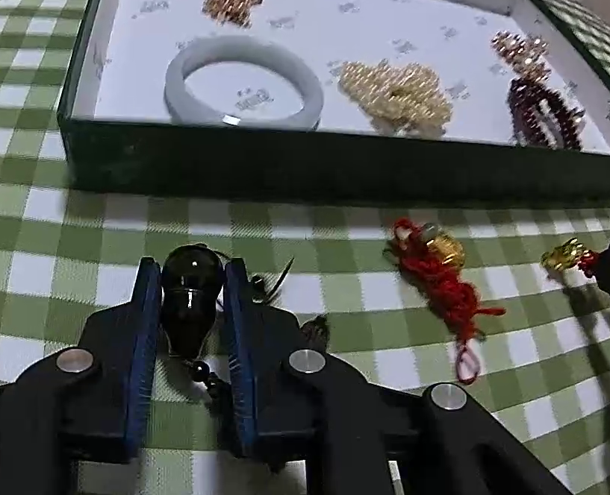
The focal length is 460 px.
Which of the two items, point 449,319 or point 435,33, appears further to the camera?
point 435,33

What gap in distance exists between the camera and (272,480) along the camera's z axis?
0.118 meters

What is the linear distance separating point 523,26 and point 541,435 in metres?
0.330

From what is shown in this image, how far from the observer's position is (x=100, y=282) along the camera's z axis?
133 mm

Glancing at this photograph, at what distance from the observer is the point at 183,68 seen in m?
0.183

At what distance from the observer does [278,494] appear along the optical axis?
11.6 cm

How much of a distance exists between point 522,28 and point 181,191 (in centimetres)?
33.9

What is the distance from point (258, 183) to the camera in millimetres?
159

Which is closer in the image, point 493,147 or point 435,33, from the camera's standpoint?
point 493,147

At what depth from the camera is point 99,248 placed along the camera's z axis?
139 millimetres

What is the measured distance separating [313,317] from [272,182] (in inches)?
1.94

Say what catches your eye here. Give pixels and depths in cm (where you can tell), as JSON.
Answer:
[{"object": "red-cord gold charm", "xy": [562, 257]}, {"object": "dark green tray", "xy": [342, 168], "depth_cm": 16.0}, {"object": "black bead pendant", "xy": [188, 302], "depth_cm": 11.7}, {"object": "pale jade bangle", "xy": [243, 92]}]

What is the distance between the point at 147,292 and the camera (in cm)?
10.3

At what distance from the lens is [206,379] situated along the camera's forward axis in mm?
123

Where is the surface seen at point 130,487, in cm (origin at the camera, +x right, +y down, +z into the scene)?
(-4.1, 6.6, 10.5)

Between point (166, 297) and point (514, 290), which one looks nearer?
point (166, 297)

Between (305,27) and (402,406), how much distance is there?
0.222 meters

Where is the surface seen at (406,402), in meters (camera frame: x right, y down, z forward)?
(0.020, 0.030, 0.083)
